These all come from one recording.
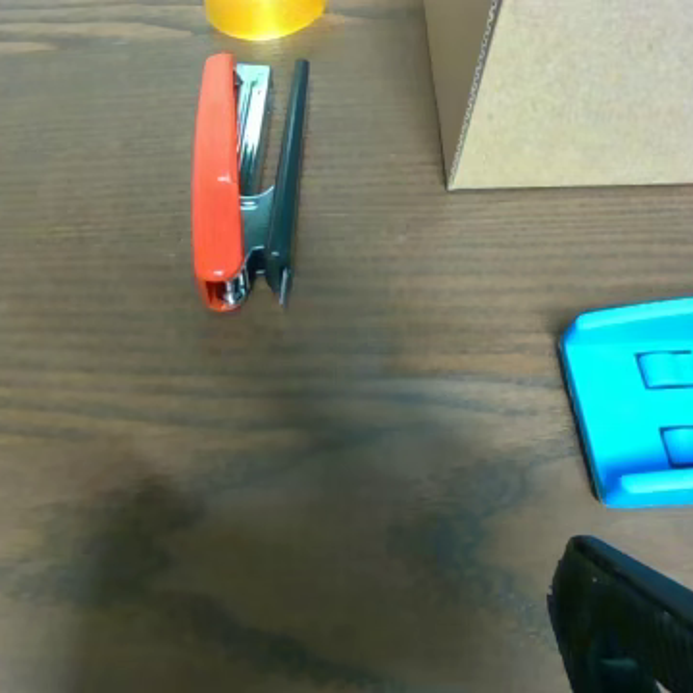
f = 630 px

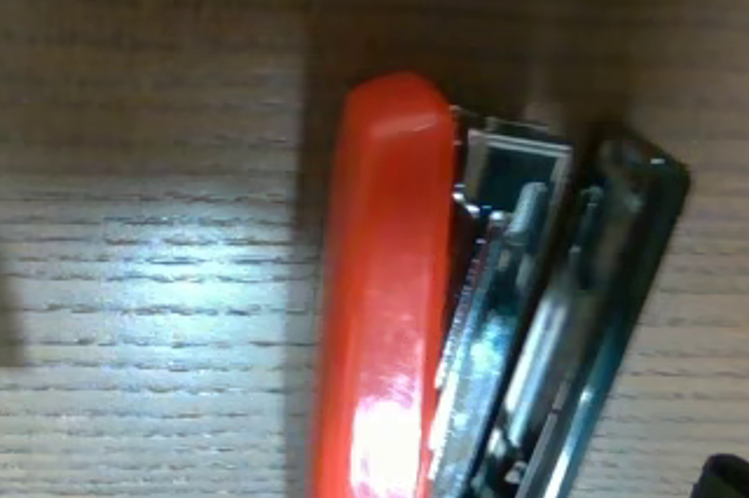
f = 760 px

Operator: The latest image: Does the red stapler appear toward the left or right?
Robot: right
